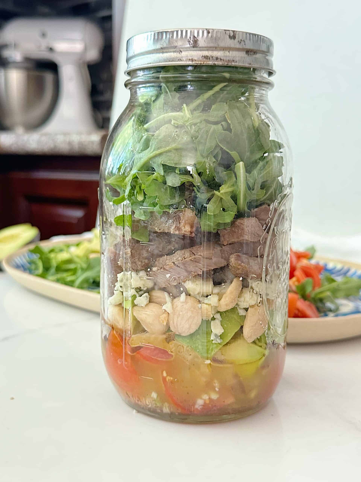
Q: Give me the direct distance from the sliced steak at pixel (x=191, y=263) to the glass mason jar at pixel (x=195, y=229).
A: 0.6 inches
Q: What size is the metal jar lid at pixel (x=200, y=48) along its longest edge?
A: 2.6 inches
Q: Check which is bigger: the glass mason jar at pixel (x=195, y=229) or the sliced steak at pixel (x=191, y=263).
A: The glass mason jar
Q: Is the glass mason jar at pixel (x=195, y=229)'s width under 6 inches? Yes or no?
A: Yes
